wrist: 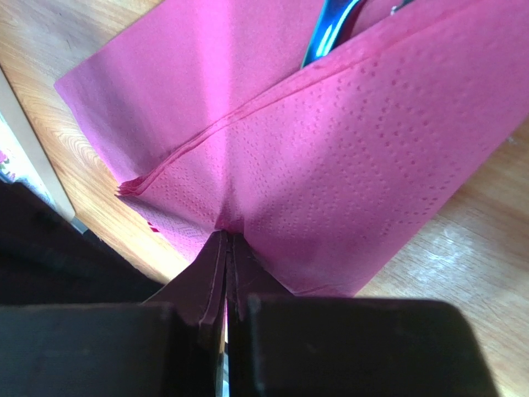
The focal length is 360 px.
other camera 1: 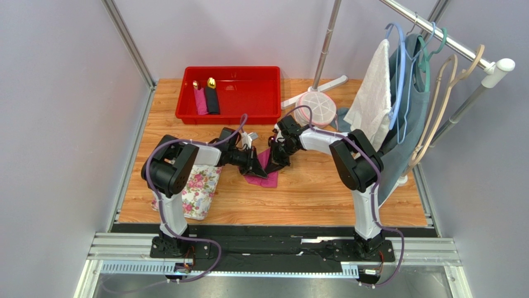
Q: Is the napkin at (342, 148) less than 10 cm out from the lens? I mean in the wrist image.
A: Yes.
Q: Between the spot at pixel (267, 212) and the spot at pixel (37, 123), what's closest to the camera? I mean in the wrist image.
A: That's the spot at pixel (267, 212).
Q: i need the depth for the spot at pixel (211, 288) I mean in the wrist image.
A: Roughly 8.6 cm.
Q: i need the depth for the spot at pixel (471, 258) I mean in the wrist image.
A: 8.4 cm or so.
